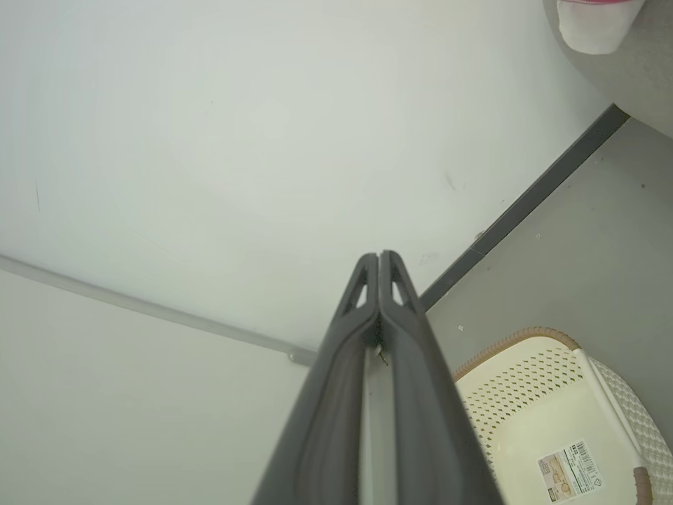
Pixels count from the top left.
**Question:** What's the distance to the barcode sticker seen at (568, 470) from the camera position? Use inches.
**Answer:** 16.6 inches.

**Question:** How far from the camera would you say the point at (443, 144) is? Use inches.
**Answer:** 22.0 inches.

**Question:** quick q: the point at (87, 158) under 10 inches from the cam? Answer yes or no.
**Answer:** No.

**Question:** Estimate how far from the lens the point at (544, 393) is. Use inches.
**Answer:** 18.2 inches.

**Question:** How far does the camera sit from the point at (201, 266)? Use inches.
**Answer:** 29.7 inches.

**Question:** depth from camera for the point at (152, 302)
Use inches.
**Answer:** 32.5 inches.

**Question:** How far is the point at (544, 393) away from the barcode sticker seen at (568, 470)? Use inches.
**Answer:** 3.8 inches.

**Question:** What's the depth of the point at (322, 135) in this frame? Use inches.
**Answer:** 21.9 inches.

